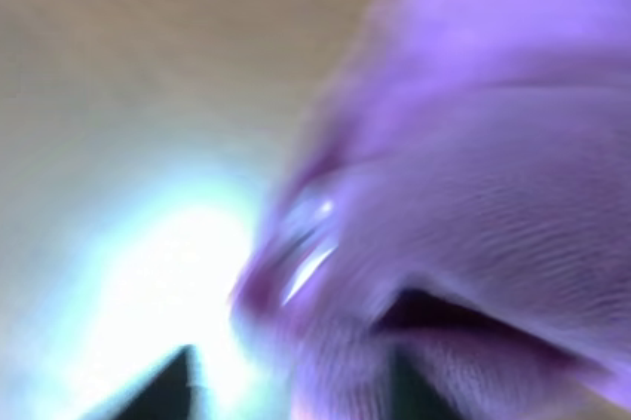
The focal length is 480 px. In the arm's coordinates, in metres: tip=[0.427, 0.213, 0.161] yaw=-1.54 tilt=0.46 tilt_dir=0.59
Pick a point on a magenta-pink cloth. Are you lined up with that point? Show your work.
Magenta-pink cloth: at (526, 177)
Spot straight below the gripper: (356, 272)
Offset right in the picture: about 0.068 m
Offset up in the picture: about 0.042 m
Picture right, in the arm's axes = (cos(yaw), sin(yaw)) = (cos(-1.54), sin(-1.54)) = (0.031, -1.000)
Picture up, in the arm's axes = (-sin(yaw), cos(yaw)) = (1.000, 0.031)
Move = offset right * picture right + offset up * picture up = 0.068 * (0.031, -1.000) + 0.042 * (1.000, 0.031) = (0.044, -0.067) m
Target = tip + move = (0.427, 0.213) + (0.044, -0.067) = (0.471, 0.146) m
Distance to move = sqrt(0.044^2 + (-0.067)^2) = 0.080 m
Lined up (within 0.02 m)? 0.080 >= 0.02, so no
